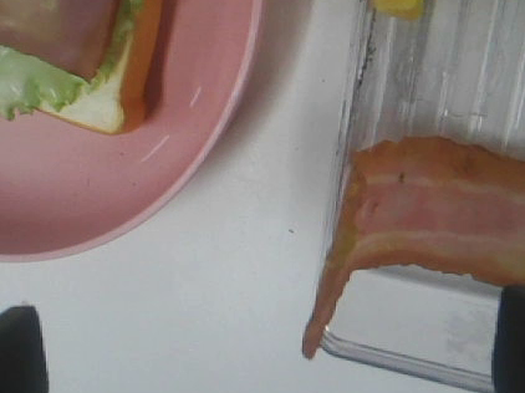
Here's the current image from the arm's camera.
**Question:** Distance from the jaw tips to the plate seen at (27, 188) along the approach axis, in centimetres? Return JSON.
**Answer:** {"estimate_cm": 12.6}

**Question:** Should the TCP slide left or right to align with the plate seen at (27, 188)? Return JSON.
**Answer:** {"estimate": "left"}

